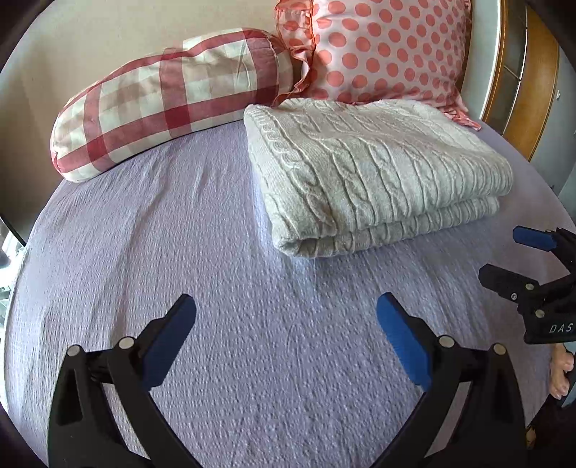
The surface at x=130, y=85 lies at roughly 19.2 cm from the camera.
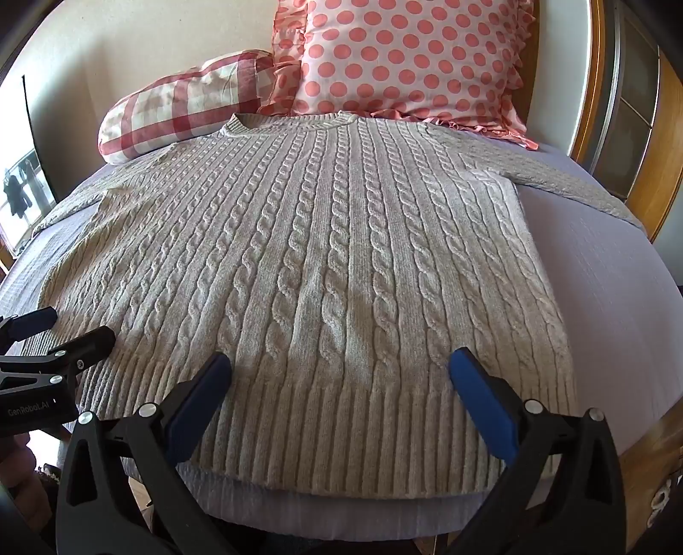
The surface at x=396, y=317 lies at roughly 12.7 cm from the camera.
